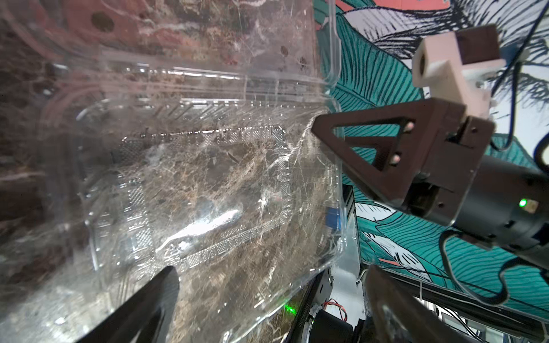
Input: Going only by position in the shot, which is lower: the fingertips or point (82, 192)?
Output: The fingertips.
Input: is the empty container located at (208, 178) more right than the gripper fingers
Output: No.
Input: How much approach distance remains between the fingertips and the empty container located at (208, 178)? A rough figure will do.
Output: 8 centimetres.
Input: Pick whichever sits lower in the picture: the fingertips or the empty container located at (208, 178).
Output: The fingertips.
